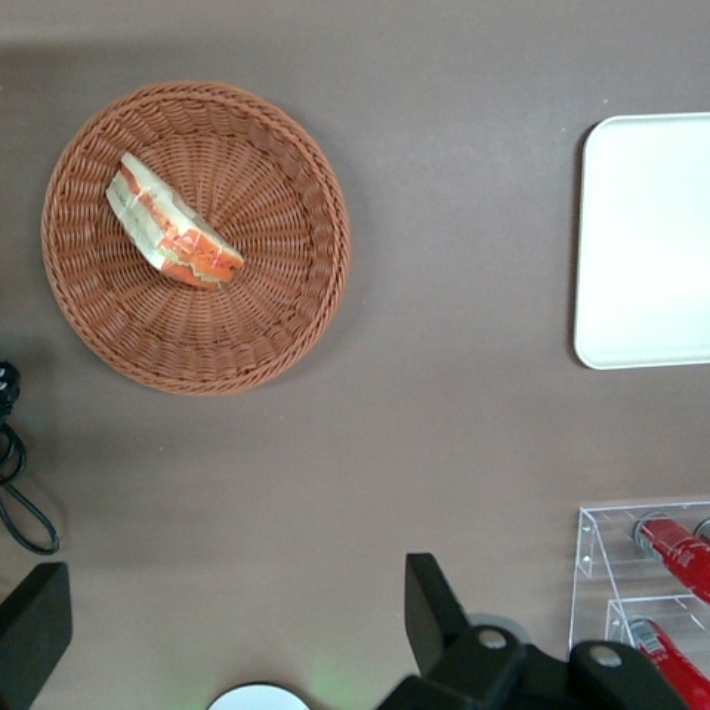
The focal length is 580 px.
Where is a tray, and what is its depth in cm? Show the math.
Pixel: (685, 210)
Edge pixels: (684, 114), (684, 363)
Apparent size = 363 - 114 = 249 px
Physical size: about 26.6 cm
Distance from the camera = focal length * physical size / apparent size = 580 * 26.6 / 249 = 62.0 cm
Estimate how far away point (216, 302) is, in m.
0.605
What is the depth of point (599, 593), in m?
0.707
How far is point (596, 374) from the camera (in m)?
0.648
